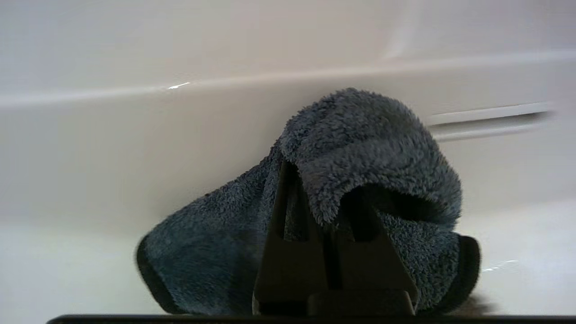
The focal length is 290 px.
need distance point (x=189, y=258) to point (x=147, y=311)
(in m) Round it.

0.07 metres

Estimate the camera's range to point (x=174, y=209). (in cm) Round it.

17 centimetres

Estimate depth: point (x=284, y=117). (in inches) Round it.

6 inches

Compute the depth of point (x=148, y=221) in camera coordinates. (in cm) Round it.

17 centimetres

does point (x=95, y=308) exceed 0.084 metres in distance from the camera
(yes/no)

yes

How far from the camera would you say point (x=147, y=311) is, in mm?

173 millimetres

